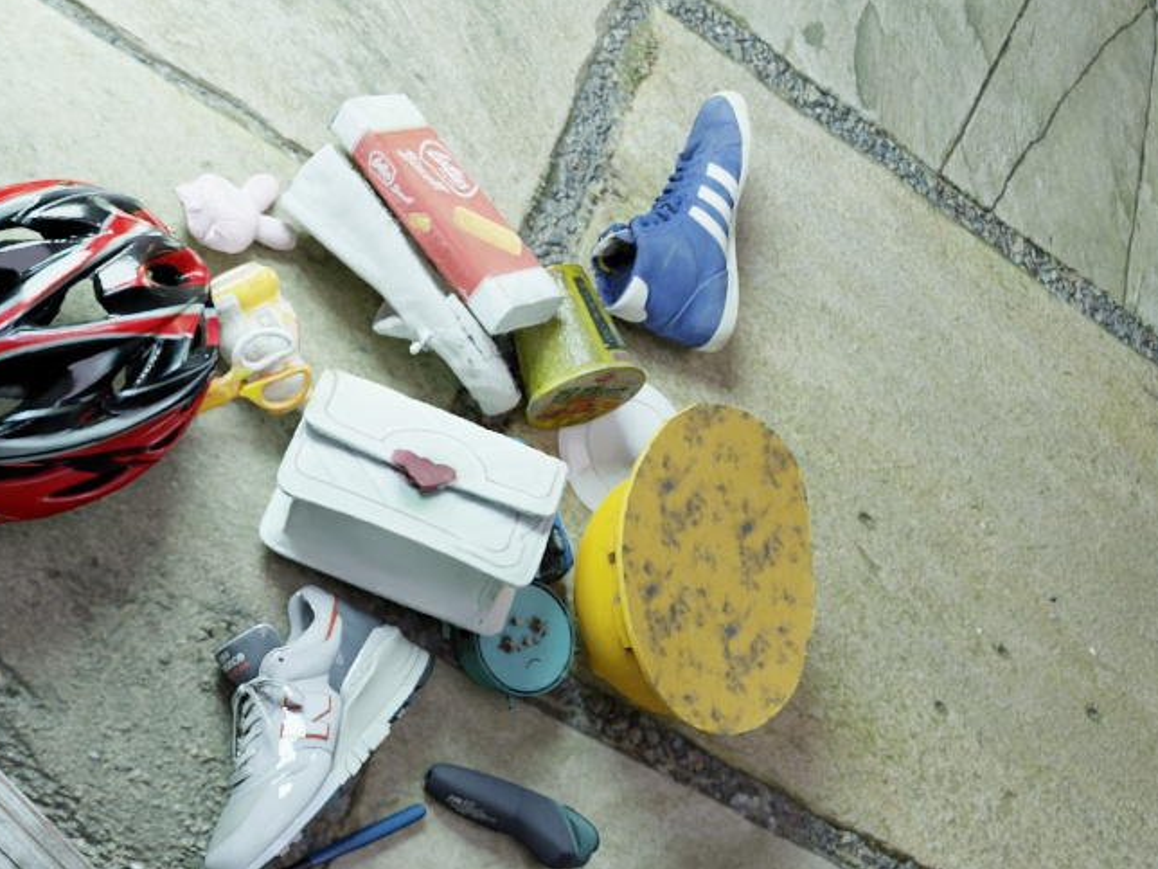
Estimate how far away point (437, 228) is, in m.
1.264
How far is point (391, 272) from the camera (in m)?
1.236
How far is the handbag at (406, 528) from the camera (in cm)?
119.9
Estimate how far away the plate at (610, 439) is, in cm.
138.0
